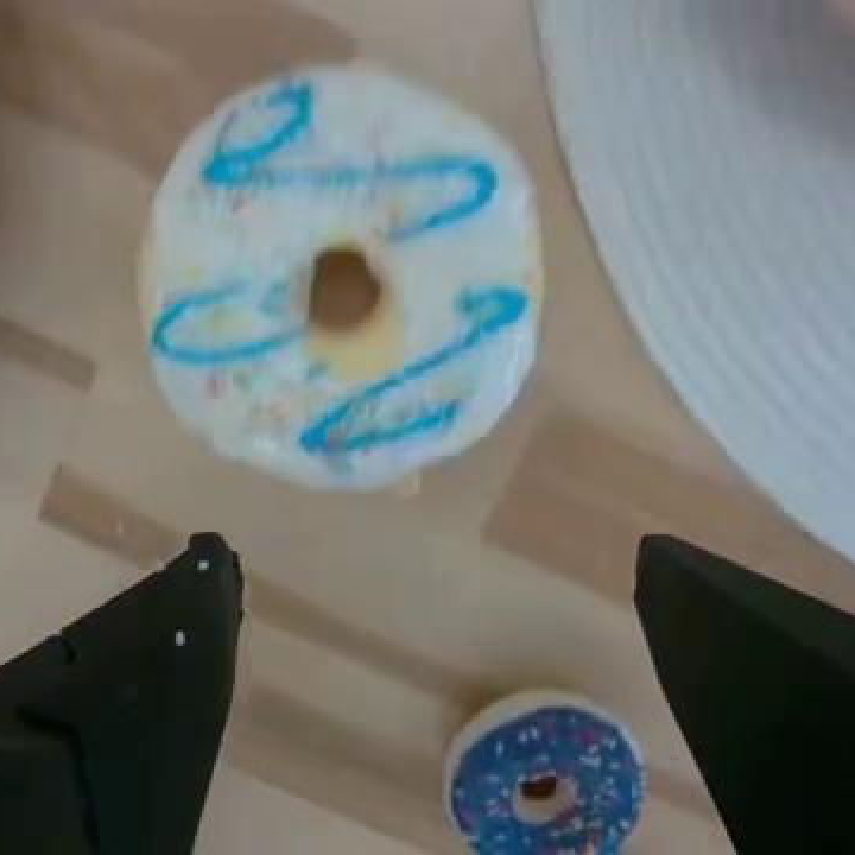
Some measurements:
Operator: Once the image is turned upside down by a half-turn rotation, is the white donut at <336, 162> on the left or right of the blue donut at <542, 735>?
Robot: right
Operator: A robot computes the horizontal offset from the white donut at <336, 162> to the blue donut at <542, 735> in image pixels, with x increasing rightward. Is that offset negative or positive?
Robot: positive
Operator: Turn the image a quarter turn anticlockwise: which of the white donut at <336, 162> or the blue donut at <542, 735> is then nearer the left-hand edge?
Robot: the white donut
